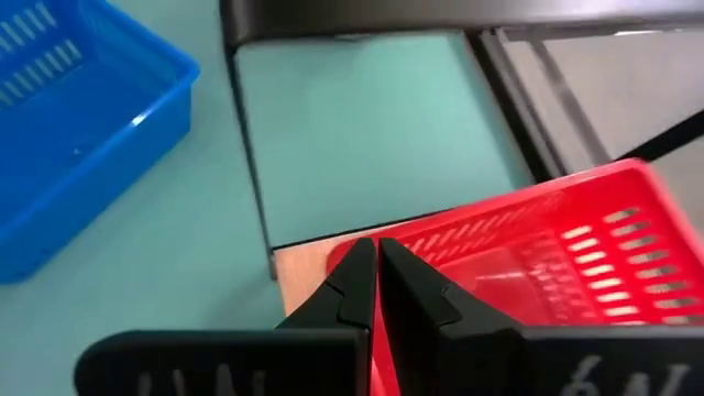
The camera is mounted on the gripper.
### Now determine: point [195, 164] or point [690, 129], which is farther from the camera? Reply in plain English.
For point [195, 164] versus point [690, 129], the deeper object is point [195, 164].

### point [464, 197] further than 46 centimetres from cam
No.

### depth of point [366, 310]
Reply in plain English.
Point [366, 310] is at a depth of 6.4 centimetres.

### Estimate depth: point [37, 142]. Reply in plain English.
Looking through the camera, point [37, 142] is about 21.1 centimetres away.

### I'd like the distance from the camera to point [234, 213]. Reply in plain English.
The camera sees point [234, 213] at a depth of 21.5 centimetres.

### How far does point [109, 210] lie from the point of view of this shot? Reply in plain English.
The z-distance from the camera to point [109, 210] is 20.3 centimetres.

